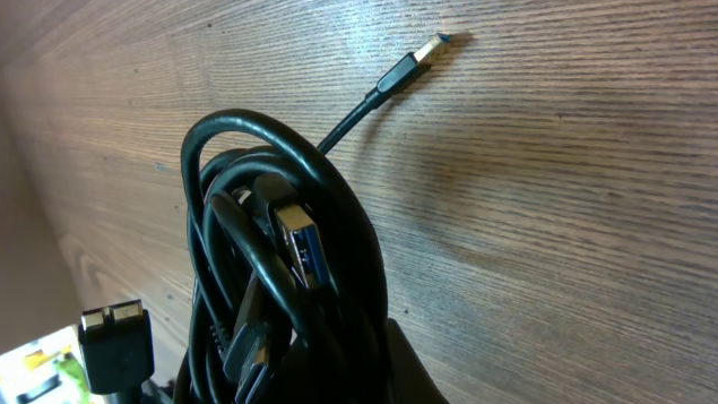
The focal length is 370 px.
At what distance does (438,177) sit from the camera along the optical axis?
16.3 cm

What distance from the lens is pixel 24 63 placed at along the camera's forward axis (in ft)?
1.53

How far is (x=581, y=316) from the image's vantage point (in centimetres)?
14.5

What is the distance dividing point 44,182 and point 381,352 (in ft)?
2.49

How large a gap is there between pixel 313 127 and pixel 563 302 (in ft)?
0.47

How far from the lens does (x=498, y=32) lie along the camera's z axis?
0.425 ft

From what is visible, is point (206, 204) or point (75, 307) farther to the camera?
point (75, 307)

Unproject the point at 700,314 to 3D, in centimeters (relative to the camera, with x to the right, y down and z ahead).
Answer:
(11.3, 3.7, 12.2)

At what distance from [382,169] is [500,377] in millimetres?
117

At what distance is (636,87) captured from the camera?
112 mm

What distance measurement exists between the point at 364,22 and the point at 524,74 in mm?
72

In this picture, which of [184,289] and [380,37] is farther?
[184,289]

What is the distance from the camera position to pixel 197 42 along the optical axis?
0.769 ft

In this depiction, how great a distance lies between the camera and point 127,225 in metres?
0.43

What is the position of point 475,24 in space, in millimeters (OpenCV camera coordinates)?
(42, -65, 133)

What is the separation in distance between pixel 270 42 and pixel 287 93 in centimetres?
2.8

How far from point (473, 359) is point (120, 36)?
34.7 cm

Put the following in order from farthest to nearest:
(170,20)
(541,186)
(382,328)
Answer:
1. (170,20)
2. (541,186)
3. (382,328)

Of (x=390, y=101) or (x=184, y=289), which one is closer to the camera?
(x=390, y=101)

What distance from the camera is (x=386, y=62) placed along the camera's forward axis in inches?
6.28

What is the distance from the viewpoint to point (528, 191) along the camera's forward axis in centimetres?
14.2

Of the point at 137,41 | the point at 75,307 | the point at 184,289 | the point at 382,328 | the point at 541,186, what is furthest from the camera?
the point at 75,307

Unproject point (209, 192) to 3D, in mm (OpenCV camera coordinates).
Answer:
(-48, -3, 117)
